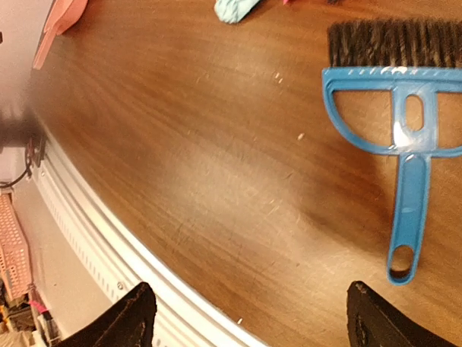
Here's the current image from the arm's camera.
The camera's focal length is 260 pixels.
[request] Sliding the camera sideways to get the pink dustpan out of the shot quickest, which way should it move, right or left?
[reply] Right
[request] If someone said the camera shows the pink dustpan on the gripper's left, would you agree or disagree?
[reply] Agree
